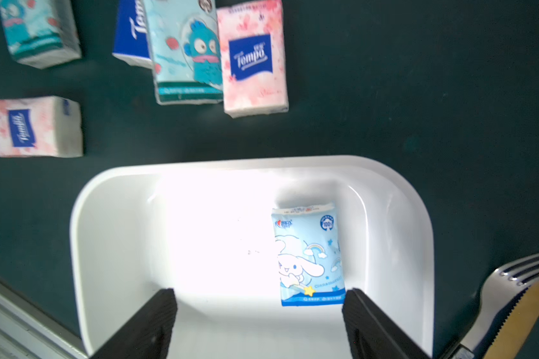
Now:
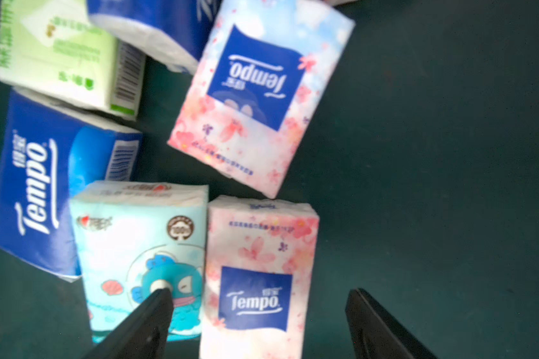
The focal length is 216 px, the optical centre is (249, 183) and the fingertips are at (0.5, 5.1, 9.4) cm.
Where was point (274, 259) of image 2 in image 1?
[257, 25]
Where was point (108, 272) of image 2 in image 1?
[169, 30]
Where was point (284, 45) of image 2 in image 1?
out of view
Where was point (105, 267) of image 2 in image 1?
[167, 26]
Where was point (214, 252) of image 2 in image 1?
[222, 32]
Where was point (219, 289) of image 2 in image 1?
[229, 56]
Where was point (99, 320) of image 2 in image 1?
[165, 71]
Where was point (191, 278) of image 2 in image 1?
[215, 42]
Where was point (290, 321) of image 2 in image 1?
[273, 65]
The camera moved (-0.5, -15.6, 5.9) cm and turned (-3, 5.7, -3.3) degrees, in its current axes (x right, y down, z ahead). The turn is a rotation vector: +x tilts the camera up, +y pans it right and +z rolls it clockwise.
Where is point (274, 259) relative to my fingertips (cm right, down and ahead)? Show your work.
Match in image 1: (257, 25)
Lens distortion: small, but non-square pixels can throw off triangulation
Estimated depth: about 10.0 cm
Right of the camera: about 1.1 cm
Down from the camera: about 3.3 cm
From the fingertips = (right, down, depth) - fingertips = (1.1, 3.3, 10.0) - (0.5, 5.1, 9.4) = (0.6, -1.8, 0.6) cm
If I closed now, would that point be between the fingertips? maybe
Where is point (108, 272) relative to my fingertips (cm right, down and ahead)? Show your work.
Match in image 1: (169, 30)
Lens distortion: small, but non-square pixels can throw off triangulation
Estimated depth: about 9.5 cm
Right of the camera: about -6.3 cm
Down from the camera: about 3.7 cm
From the fingertips = (right, down, depth) - fingertips = (-6.3, 3.7, 9.5) - (0.5, 5.1, 9.4) = (-6.8, -1.4, 0.1) cm
If I closed now, would that point be between the fingertips? no
